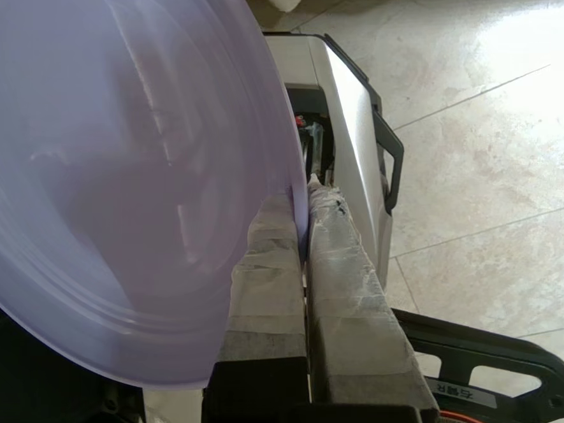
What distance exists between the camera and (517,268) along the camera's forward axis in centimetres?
104.1

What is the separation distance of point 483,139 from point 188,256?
0.940 m

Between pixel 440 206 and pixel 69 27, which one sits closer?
pixel 69 27

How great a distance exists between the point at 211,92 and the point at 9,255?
13.9 cm

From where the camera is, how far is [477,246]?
3.452 feet

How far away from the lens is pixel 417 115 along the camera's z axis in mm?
993

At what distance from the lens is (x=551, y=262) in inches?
39.86

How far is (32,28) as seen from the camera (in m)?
0.170

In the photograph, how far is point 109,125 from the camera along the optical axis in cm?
18.7

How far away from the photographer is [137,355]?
19.4cm

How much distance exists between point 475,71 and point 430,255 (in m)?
0.464

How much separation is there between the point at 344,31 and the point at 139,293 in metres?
0.950

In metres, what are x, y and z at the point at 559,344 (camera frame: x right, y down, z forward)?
(0.724, 0.347, 1.073)

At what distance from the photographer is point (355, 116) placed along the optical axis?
0.790 m

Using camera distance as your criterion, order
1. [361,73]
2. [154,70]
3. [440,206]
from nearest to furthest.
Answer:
1. [154,70]
2. [361,73]
3. [440,206]

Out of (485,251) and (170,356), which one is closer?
(170,356)

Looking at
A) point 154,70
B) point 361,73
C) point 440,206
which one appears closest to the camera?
point 154,70

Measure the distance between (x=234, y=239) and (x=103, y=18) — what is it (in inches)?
4.09

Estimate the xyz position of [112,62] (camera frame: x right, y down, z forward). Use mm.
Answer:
(-72, -63, 171)

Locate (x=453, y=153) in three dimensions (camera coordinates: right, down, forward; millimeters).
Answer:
(411, -139, 995)

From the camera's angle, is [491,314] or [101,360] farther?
[491,314]

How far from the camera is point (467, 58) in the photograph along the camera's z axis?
0.915m

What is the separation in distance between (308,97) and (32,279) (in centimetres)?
70.1
